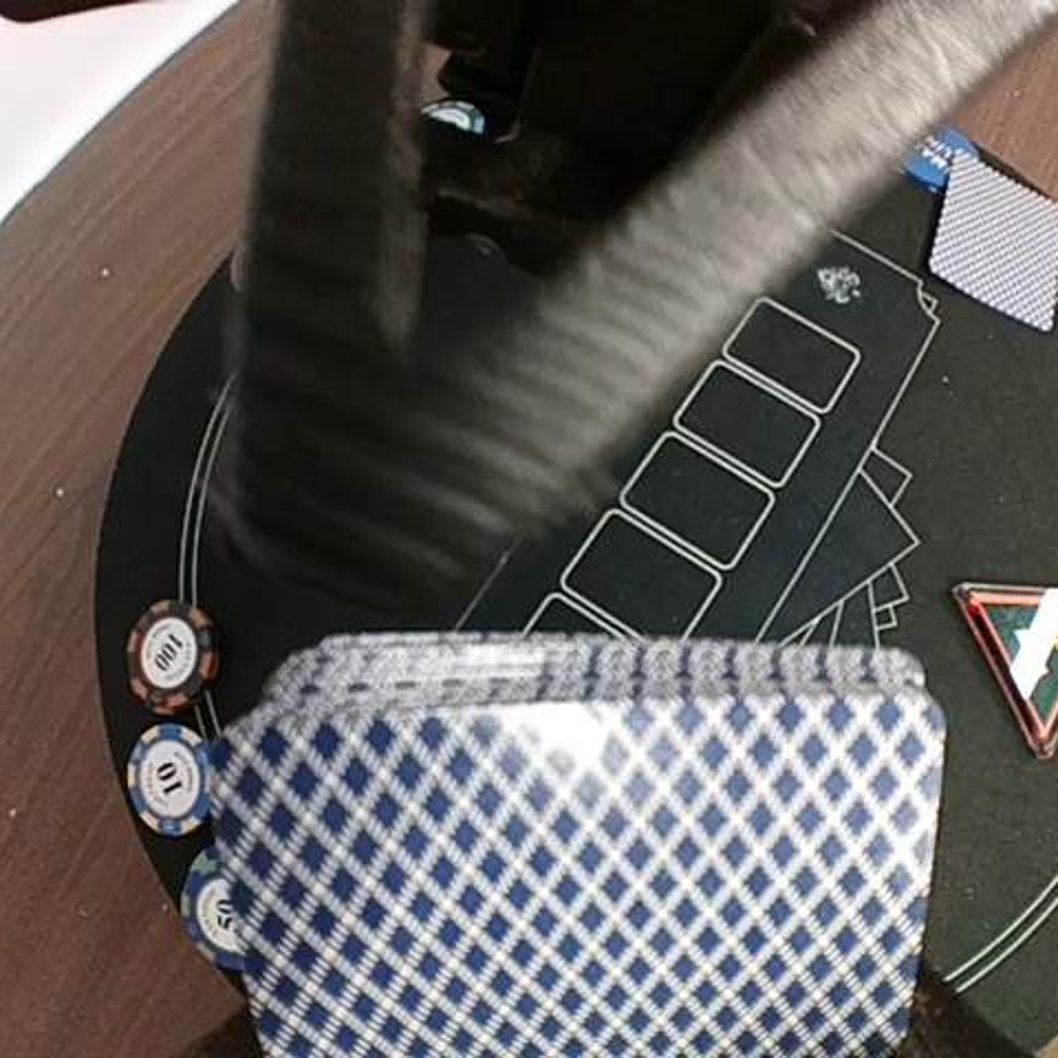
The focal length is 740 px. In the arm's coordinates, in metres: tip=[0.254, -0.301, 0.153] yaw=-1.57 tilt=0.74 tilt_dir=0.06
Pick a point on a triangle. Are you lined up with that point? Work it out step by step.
Triangle: at (1037, 633)
Where the gripper would land, going straight down: (606, 935)
Offset right in the image: about 0.147 m
Offset up in the image: about 0.068 m
Image right, in the arm's axes = (cos(yaw), sin(yaw)) = (cos(-1.57), sin(-1.57)) = (0.001, -1.000)
Image up, in the arm's axes = (-sin(yaw), cos(yaw)) = (1.000, 0.001)
Move = offset right * image right + offset up * image up = 0.147 * (0.001, -1.000) + 0.068 * (1.000, 0.001) = (0.068, -0.147) m
New position = tip + move = (0.254, -0.301) + (0.068, -0.147) = (0.322, -0.448) m
Distance to move = sqrt(0.068^2 + (-0.147)^2) = 0.162 m
Lined up (within 0.02 m)? 0.162 >= 0.02, so no
